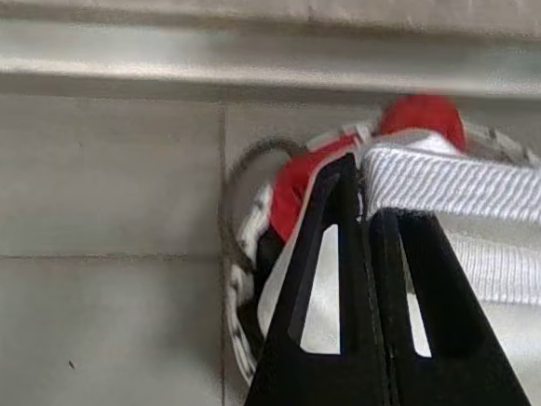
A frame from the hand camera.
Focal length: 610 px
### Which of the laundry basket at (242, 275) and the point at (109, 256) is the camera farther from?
The point at (109, 256).

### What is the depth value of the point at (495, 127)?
98.9 centimetres.

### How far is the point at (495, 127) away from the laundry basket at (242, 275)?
61.0 centimetres.

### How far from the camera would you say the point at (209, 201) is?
92.3 centimetres.

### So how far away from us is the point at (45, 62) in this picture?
85.1 centimetres.

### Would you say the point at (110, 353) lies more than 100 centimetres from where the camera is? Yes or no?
No.

